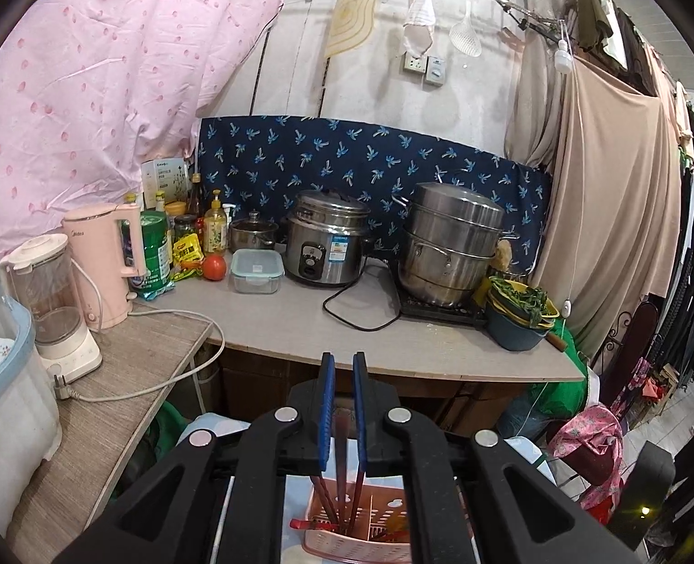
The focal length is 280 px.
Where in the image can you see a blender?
[55,305]

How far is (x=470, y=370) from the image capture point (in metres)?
0.598

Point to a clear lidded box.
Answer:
[256, 270]

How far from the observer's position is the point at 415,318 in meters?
0.778

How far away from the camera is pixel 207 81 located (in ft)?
2.409

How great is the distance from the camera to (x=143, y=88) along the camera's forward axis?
513 millimetres

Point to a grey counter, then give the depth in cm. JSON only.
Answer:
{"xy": [297, 310], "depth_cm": 71.2}

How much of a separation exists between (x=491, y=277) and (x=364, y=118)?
76.1 centimetres

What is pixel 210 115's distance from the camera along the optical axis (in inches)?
35.77

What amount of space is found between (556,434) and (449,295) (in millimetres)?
702

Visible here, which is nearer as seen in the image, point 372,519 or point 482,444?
point 482,444

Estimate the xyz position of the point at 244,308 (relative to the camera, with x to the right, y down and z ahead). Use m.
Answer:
(-0.256, 0.066, 0.672)

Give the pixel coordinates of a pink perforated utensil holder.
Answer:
[356,539]

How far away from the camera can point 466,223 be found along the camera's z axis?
2.154 ft

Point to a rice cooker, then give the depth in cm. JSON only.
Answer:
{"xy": [324, 245], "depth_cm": 77.3}

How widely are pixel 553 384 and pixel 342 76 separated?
1.405 m

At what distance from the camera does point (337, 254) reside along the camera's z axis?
0.793 metres

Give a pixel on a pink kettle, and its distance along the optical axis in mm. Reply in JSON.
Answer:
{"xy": [106, 260], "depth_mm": 401}

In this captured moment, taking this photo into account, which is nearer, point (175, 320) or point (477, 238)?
point (175, 320)

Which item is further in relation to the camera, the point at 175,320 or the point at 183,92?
the point at 183,92

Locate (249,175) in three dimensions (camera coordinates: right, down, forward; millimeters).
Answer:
(-377, -415, 992)

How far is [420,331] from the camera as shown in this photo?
72.3 centimetres

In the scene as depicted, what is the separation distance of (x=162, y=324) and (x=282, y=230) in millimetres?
648
